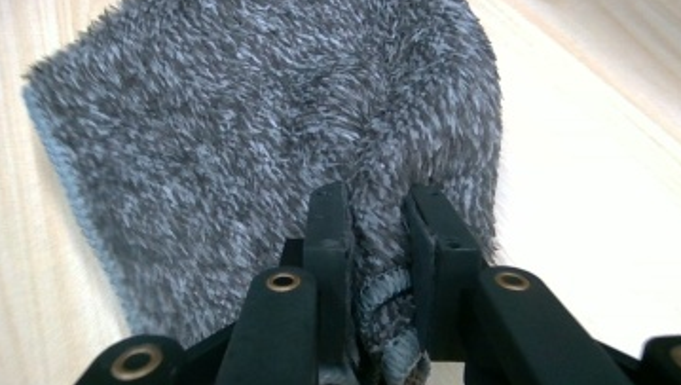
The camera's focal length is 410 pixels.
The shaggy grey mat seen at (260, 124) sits 111 millimetres from the camera.
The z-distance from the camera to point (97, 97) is 115 millimetres.
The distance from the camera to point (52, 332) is 117 millimetres.
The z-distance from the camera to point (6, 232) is 131 millimetres.
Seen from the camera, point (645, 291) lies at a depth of 117 millimetres.
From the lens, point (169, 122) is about 113 millimetres away.
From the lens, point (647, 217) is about 126 millimetres away.
